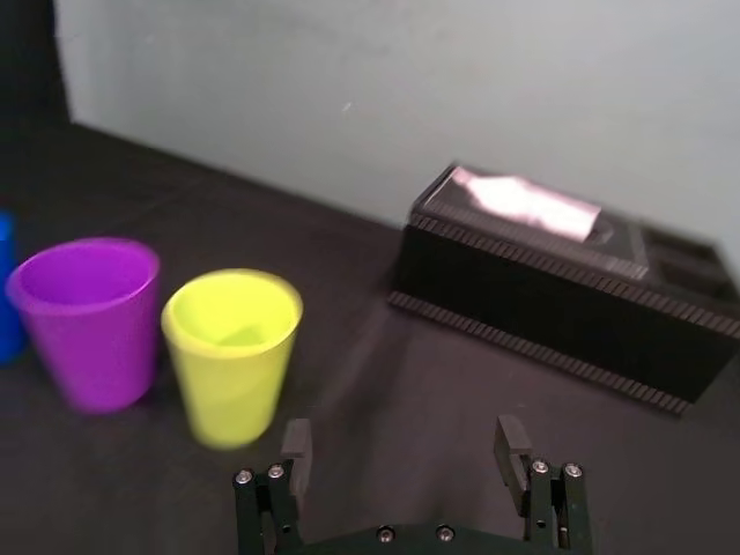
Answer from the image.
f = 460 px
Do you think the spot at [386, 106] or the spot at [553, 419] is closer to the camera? the spot at [553, 419]
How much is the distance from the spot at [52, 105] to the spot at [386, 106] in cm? approx. 58.4 cm
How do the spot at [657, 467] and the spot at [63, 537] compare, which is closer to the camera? the spot at [63, 537]
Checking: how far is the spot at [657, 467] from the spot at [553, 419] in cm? approx. 6.9 cm
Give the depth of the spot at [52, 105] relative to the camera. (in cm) approx. 78.5 cm
